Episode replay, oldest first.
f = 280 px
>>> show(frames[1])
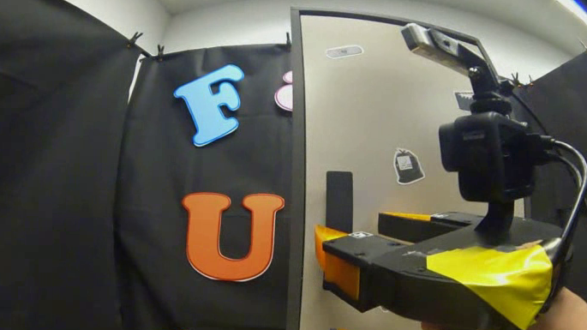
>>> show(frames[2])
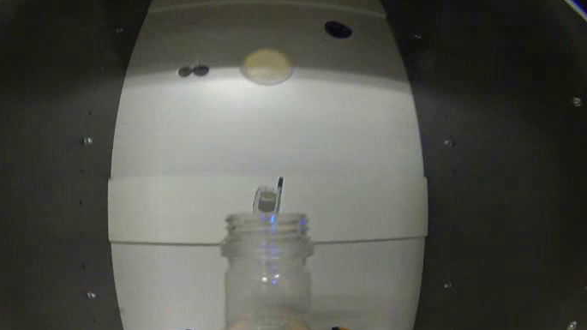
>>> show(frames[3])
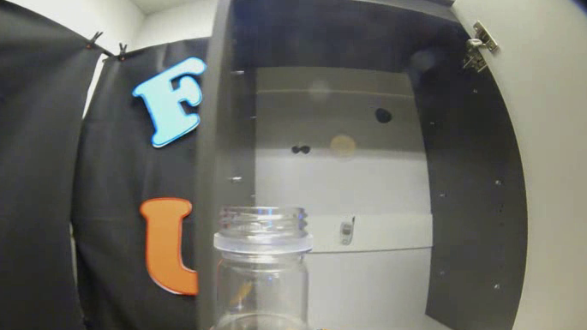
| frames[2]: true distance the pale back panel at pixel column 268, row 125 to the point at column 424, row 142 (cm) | 16.6 |
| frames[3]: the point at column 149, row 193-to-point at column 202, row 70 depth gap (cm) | 15.8 |
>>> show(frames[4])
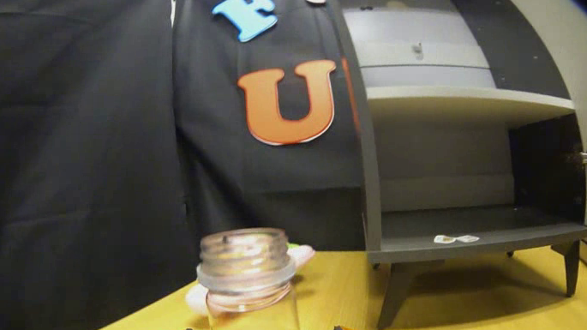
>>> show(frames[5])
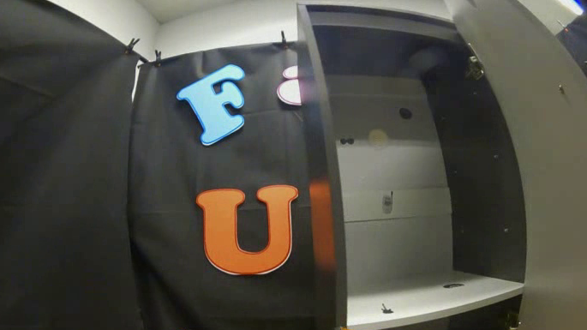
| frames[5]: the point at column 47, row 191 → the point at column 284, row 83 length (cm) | 84.3 |
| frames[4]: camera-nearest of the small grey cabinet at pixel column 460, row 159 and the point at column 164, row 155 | small grey cabinet at pixel column 460, row 159 |
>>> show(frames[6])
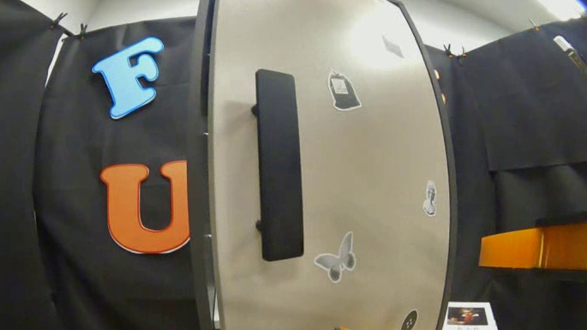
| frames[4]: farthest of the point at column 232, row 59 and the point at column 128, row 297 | point at column 232, row 59 |
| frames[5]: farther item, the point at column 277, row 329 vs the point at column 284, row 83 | point at column 284, row 83 |
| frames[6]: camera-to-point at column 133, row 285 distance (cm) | 58.1 |
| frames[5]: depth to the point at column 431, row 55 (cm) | 56.0 |
